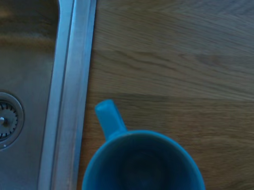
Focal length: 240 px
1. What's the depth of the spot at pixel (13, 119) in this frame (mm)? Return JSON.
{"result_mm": 274}
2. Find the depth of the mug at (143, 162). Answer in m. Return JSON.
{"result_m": 0.248}
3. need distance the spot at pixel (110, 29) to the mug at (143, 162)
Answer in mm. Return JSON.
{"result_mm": 158}
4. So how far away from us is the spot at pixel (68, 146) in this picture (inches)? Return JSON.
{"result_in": 9.9}
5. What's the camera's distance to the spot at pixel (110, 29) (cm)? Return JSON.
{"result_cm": 28.5}
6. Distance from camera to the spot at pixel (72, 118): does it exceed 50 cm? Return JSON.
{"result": false}
